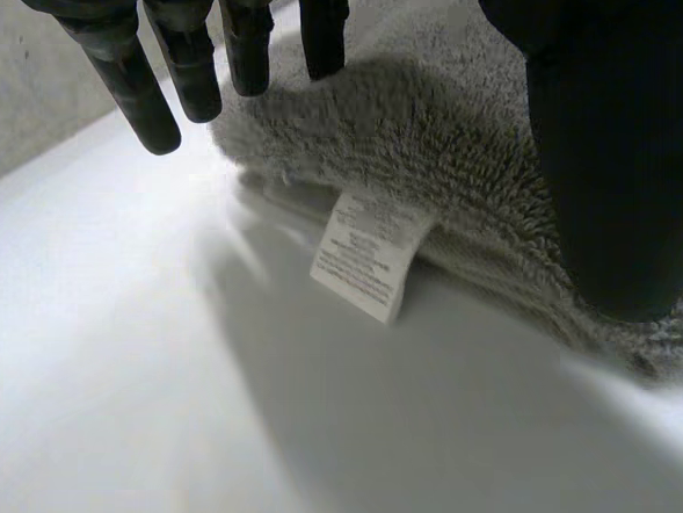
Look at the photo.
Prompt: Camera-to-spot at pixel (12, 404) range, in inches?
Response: Approximately 13 in.

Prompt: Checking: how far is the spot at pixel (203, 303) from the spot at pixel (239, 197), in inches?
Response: Just about 4 in.

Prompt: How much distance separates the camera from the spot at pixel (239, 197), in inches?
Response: The spot at pixel (239, 197) sits about 16 in away.

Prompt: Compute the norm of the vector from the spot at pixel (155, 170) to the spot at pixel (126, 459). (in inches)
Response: It comes to 12 in.

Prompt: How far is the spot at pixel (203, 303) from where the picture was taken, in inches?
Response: The depth is 13 in.

